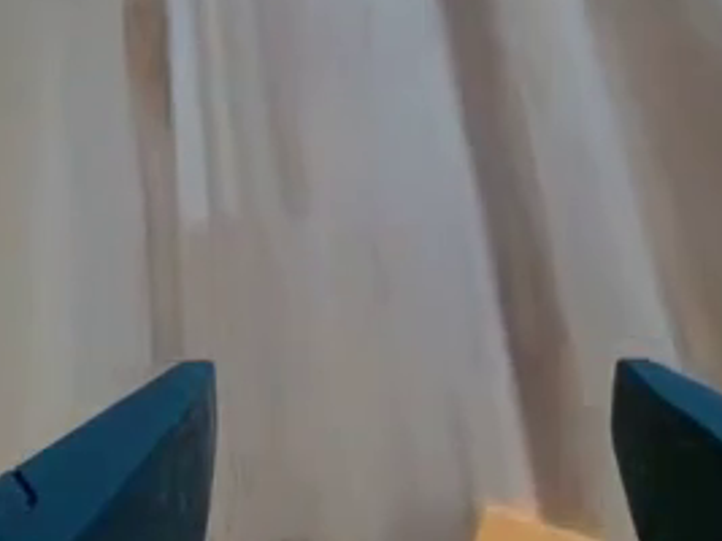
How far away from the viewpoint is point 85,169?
272 mm

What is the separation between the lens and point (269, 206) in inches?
10.31

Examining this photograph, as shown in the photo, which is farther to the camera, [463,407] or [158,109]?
[158,109]

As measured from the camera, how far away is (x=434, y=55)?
0.906 ft

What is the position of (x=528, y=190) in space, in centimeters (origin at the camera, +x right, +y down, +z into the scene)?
(4.9, -2.3, 25.6)

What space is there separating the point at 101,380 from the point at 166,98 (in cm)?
9.3

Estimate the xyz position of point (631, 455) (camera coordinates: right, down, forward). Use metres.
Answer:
(0.031, 0.021, 0.101)

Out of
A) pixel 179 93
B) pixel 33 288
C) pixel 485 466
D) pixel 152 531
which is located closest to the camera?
pixel 152 531

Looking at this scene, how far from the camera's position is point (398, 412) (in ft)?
0.777

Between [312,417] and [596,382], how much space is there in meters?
0.076

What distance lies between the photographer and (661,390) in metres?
0.095

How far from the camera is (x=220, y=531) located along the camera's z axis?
22.9cm

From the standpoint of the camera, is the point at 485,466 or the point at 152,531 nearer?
the point at 152,531

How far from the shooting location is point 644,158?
25.7 centimetres

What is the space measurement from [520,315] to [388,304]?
3.7 cm

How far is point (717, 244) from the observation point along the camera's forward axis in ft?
0.807

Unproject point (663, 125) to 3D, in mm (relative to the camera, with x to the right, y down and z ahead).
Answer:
(89, -43, 260)

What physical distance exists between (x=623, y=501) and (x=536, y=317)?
5.2cm

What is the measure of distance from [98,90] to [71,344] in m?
0.086

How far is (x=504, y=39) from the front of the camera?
276mm

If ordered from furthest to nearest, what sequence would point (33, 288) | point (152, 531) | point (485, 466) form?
point (33, 288) > point (485, 466) > point (152, 531)

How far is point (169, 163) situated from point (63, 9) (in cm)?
7.5

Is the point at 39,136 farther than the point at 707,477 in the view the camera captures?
Yes
